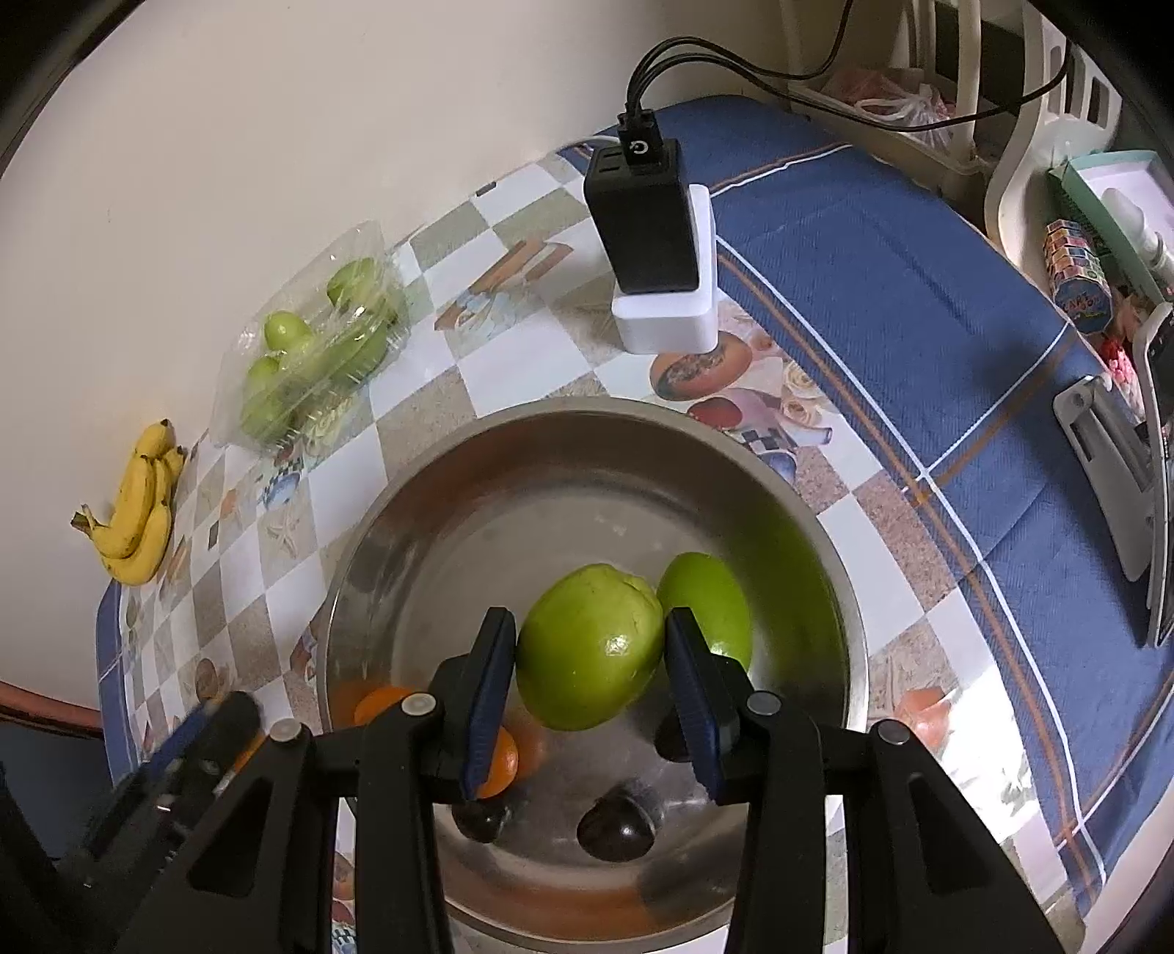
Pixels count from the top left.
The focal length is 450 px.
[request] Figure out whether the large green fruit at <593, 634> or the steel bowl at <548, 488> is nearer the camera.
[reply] The large green fruit.
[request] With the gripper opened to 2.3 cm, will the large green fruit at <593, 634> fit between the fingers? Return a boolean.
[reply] False
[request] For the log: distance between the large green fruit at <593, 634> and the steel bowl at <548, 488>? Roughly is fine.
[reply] 11 cm.
